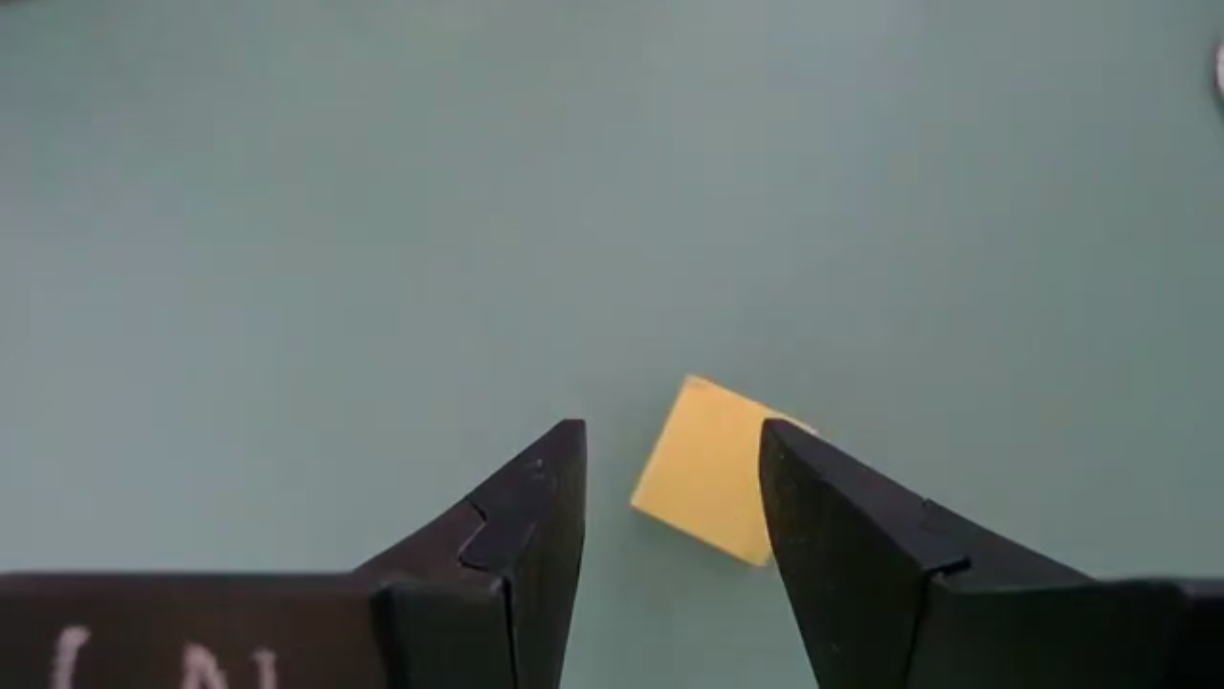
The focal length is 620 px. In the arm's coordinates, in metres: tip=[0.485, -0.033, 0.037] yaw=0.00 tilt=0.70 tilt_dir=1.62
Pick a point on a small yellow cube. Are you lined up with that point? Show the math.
Small yellow cube: at (712, 469)
Going straight down, the gripper lands at: (671, 471)
Error right in the picture: about 0.008 m
Error up in the picture: about 0.000 m
Picture right, in the arm's axes = (cos(yaw), sin(yaw)) = (cos(0.00), sin(0.00)) = (1.000, 0.000)
Picture up, in the arm's axes = (-sin(yaw), cos(yaw)) = (0.000, 1.000)
Move = error right * picture right + error up * picture up = 0.008 * (1.000, 0.000) + 0.000 * (0.000, 1.000) = (0.008, 0.000) m
New position = tip + move = (0.485, -0.033) + (0.008, 0.000) = (0.493, -0.033) m
Length of the move = sqrt(0.008^2 + 0.000^2) = 0.008 m
Lined up (within 0.02 m)? 0.008 < 0.02, so yes
